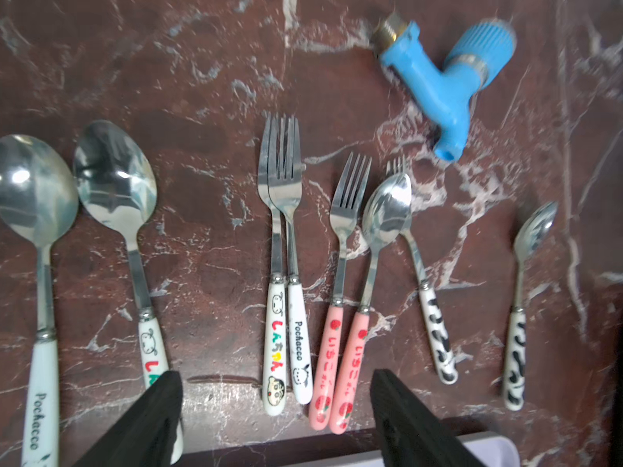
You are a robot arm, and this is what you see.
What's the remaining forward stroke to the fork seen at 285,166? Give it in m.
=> ~0.112 metres
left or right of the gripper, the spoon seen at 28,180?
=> left
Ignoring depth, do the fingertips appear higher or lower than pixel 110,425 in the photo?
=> higher
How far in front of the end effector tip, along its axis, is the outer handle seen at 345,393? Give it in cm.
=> ~5.6 centimetres
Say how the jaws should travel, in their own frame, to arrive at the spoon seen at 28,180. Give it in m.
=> 0.116 metres to the left; 0.053 metres up; 0.057 metres forward
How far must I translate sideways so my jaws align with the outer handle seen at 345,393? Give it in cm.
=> 4.9 centimetres to the right
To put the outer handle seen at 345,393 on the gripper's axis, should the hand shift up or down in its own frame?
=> down
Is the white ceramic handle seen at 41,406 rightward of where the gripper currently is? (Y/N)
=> N
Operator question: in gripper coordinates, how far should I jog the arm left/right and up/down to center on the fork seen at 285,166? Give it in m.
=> 0.006 metres to the right; 0.046 metres up
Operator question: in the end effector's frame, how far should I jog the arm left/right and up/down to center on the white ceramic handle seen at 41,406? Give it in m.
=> 0.119 metres to the left; 0.046 metres down
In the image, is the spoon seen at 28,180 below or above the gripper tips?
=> above
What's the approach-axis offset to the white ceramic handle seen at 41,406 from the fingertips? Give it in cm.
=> ~1.9 centimetres
